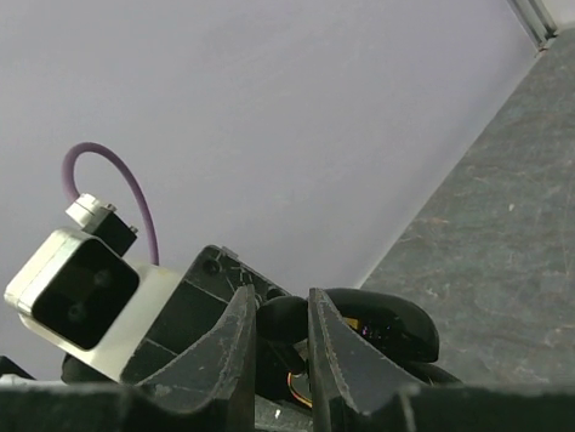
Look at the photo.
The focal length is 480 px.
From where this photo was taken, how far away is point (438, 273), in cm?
62.3
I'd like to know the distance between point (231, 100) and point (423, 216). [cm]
33.4
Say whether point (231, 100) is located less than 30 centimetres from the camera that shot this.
nope
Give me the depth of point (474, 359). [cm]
50.3
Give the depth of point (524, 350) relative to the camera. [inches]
18.5
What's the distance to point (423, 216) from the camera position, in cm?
72.0
